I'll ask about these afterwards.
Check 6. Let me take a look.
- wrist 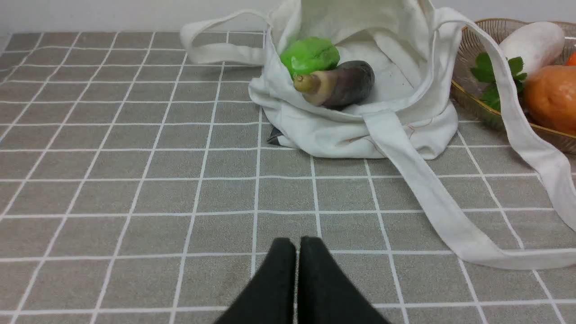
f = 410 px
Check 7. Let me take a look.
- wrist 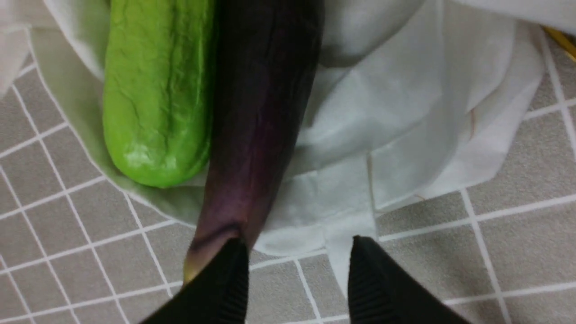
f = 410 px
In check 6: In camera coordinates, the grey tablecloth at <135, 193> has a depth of 30.5 cm.
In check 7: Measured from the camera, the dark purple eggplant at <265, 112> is 15.2 cm away.
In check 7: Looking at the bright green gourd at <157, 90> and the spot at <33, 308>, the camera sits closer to the bright green gourd at <157, 90>.
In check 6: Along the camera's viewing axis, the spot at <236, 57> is 41.3 cm out.
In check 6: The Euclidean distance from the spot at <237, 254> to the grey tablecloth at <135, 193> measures 9.7 cm.
